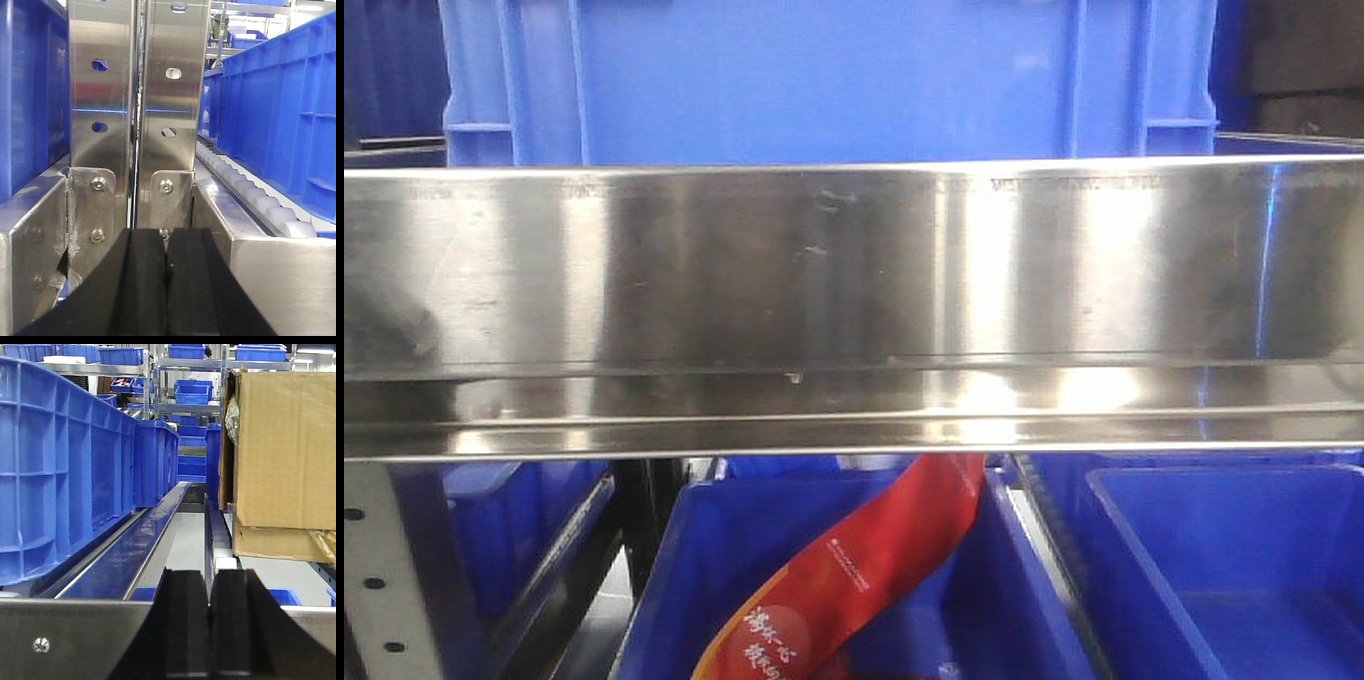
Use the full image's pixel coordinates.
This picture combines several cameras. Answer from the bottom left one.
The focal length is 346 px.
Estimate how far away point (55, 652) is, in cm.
17.7
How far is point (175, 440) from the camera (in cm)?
89.8
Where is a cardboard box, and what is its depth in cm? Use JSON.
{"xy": [328, 457], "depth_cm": 33.7}
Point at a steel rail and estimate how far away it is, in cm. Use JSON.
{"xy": [69, 638], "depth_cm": 17.8}
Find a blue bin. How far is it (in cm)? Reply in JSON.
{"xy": [48, 463], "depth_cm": 27.5}
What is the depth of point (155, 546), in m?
0.342
